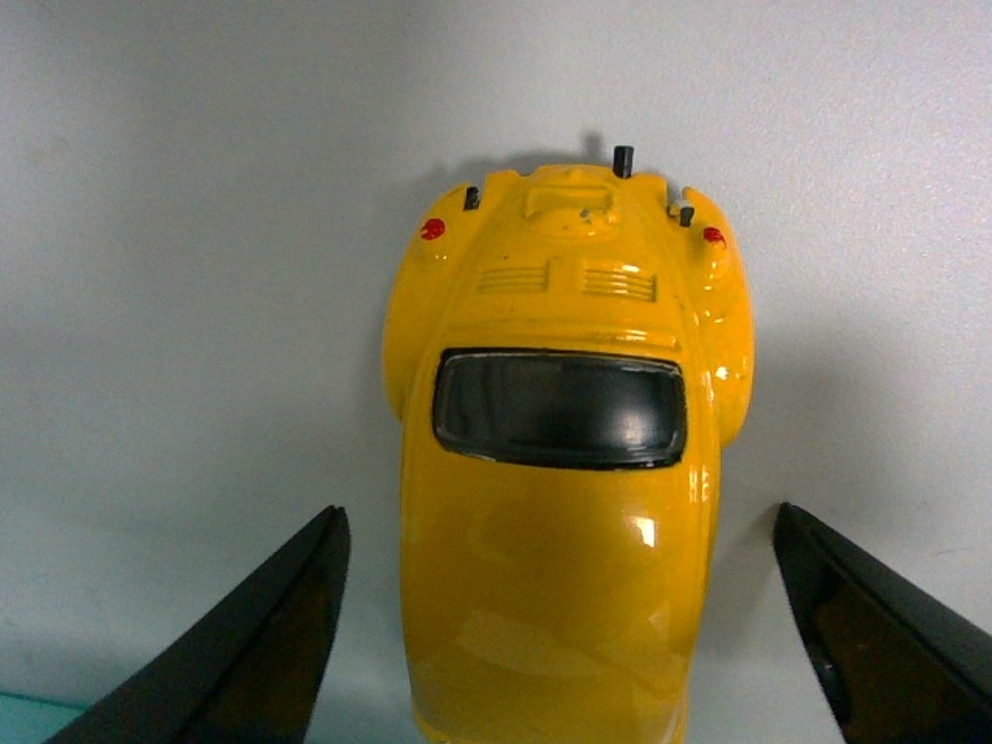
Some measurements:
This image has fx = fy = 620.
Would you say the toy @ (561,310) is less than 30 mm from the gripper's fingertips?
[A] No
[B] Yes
A

